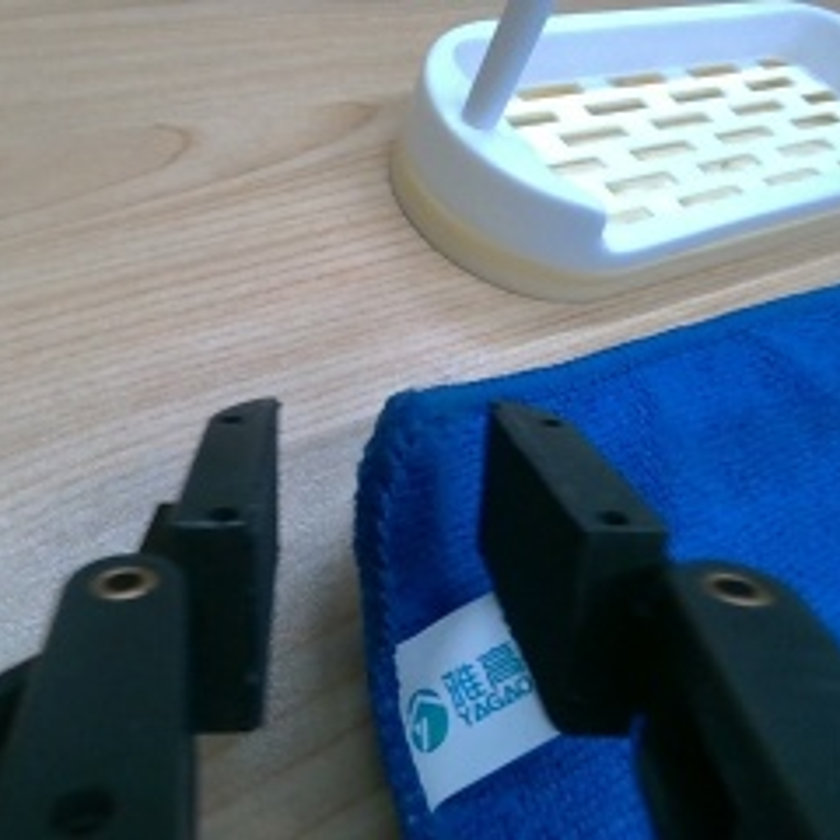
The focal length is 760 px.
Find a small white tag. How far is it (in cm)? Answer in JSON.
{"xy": [467, 701], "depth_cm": 8.7}
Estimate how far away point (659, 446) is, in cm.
13.8
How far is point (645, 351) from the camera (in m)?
0.16
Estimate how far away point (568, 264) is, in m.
0.16
